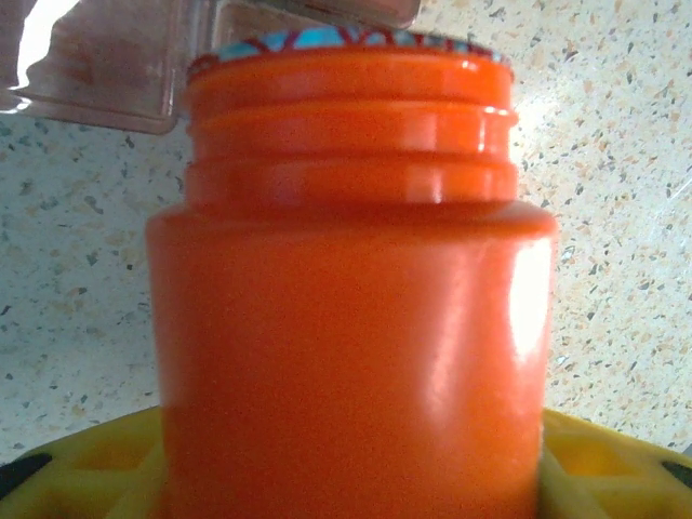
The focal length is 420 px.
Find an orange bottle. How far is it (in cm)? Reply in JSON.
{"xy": [351, 325], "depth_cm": 4.6}
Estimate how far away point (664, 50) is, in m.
0.120
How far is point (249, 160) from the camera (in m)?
0.050
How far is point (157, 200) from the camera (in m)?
0.102
